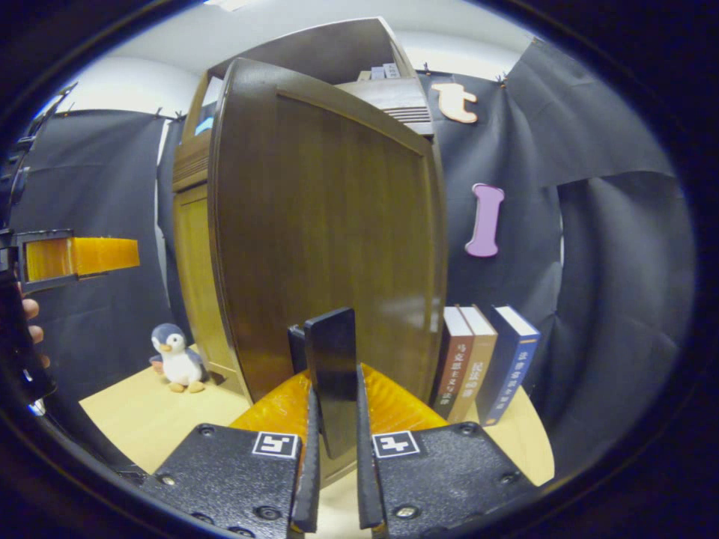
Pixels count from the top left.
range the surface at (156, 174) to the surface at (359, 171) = 1283 mm.
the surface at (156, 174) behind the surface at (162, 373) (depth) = 318 mm.
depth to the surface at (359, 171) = 185 mm.
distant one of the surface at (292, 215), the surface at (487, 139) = The surface at (487, 139).
